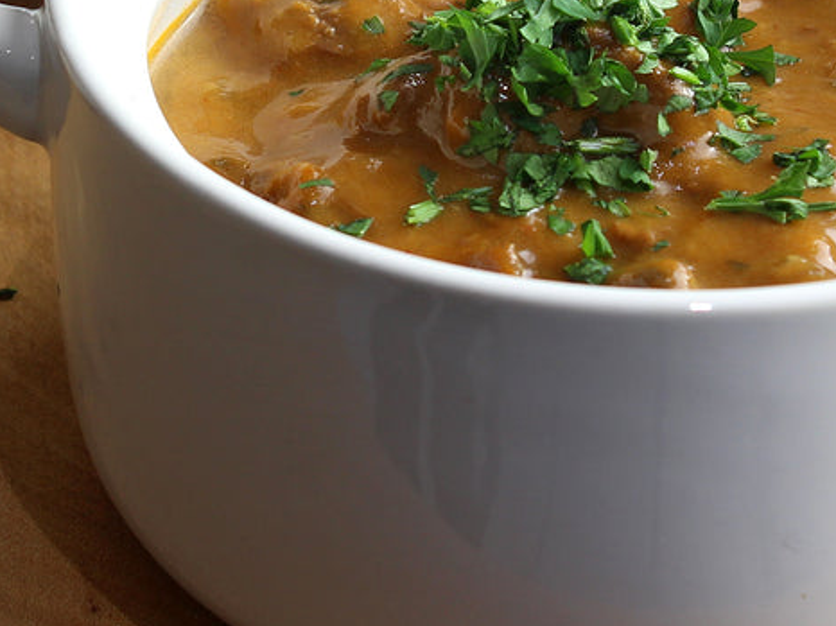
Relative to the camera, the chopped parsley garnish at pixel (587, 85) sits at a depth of 0.353 m.
